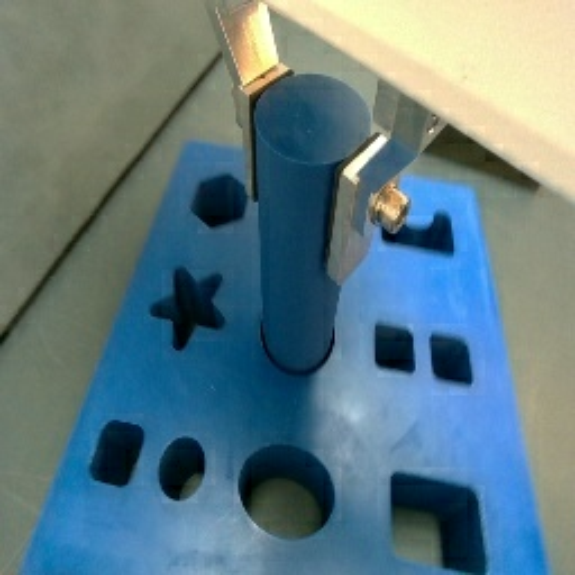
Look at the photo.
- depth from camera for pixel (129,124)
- Roughly 34.0 cm from the viewpoint.
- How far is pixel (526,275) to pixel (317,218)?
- About 25.9 cm apart.
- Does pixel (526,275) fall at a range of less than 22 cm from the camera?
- nope
